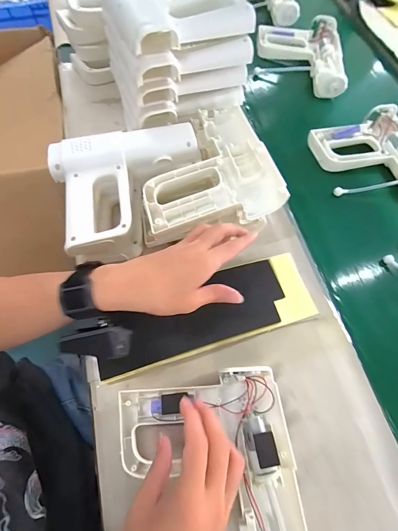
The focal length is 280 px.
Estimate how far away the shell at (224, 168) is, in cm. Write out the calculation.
Edge pixels: (142, 193), (289, 194)
Real size ≈ 21.4 cm
Apparent size = √((289 - 142)² + (194 - 193)²) = 147 px
Depth = focal length · real size / apparent size = 280 · 21.4 / 147 = 40.8 cm
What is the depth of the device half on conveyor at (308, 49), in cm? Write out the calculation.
Edge pixels: (257, 53), (342, 53)
Real size ≈ 19.1 cm
Apparent size = 342 - 257 = 85 px
Depth = focal length · real size / apparent size = 280 · 19.1 / 85 = 62.9 cm
